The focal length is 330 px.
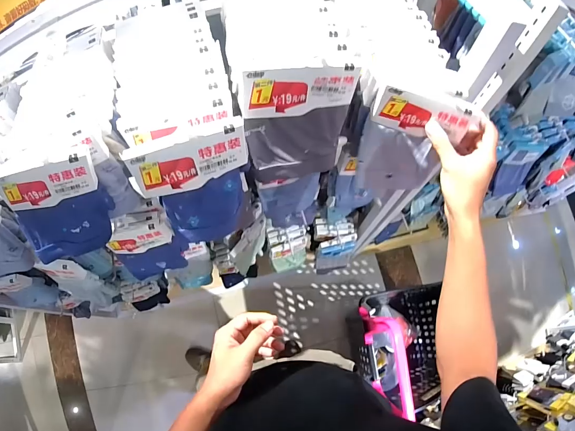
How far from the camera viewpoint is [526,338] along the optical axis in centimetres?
160.8

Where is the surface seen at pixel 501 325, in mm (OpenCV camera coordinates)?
(1377, 637, 1660)

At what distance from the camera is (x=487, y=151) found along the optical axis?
0.343 m

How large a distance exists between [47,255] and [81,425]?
177.2 cm

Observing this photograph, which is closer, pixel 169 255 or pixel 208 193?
pixel 208 193

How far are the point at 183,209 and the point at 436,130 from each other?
31.5cm

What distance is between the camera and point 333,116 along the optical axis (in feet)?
1.202

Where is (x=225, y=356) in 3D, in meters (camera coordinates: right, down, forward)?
(-0.078, 0.176, 0.377)

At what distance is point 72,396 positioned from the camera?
4.578 feet

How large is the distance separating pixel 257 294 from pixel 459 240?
4.277 ft

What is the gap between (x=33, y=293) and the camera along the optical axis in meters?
0.611

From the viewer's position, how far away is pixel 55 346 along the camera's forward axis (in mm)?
1510

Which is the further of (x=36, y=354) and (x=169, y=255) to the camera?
(x=36, y=354)

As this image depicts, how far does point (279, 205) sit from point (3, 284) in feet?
2.040

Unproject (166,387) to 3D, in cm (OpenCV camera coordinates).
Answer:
(-58.5, 81.4, 133.6)

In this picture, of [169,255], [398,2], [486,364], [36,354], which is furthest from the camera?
[36,354]

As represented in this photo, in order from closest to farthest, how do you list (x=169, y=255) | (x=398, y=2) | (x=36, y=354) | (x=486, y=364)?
1. (x=486, y=364)
2. (x=398, y=2)
3. (x=169, y=255)
4. (x=36, y=354)

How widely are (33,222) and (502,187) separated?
973 mm

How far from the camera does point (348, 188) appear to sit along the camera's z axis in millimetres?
651

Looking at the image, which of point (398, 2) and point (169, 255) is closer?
point (398, 2)

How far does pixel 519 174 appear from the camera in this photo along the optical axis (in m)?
0.694

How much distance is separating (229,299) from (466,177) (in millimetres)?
1385

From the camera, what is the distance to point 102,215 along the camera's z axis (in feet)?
1.166
